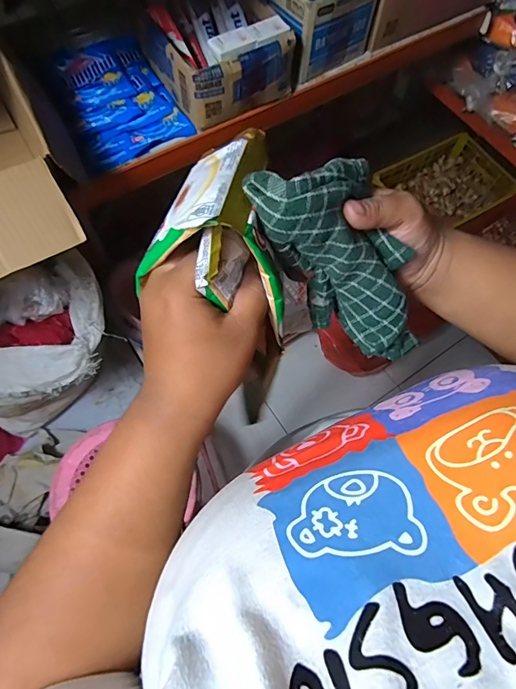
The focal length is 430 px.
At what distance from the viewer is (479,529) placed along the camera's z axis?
17.7 cm

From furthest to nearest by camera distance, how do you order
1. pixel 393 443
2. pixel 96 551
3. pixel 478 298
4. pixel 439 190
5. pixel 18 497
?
pixel 439 190 > pixel 18 497 > pixel 478 298 > pixel 96 551 > pixel 393 443

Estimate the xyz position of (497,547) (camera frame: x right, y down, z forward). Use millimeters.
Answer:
(95, 81, 169)

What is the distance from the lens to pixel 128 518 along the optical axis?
0.255 meters

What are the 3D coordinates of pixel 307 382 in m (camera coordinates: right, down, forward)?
(0.160, 0.123, 1.380)

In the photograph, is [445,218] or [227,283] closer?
[227,283]

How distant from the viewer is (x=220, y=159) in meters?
0.267

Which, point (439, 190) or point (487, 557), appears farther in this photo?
point (439, 190)

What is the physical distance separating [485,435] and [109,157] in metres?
0.629

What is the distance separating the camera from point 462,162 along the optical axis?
5.537 ft

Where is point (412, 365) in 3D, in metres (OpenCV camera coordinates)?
(0.524, 0.071, 1.437)

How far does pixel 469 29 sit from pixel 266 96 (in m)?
0.542

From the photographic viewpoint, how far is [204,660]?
0.173 m

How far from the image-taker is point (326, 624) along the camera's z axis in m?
0.164

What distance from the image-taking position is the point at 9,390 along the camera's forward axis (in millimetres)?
951

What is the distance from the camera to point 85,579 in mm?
245

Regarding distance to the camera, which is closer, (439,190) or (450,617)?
(450,617)

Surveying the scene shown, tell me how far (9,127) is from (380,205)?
0.678 meters

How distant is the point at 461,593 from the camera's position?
0.533 ft

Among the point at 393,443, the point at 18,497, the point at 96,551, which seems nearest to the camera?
the point at 393,443

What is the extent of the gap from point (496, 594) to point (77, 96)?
762 mm

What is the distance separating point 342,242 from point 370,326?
8.1 centimetres
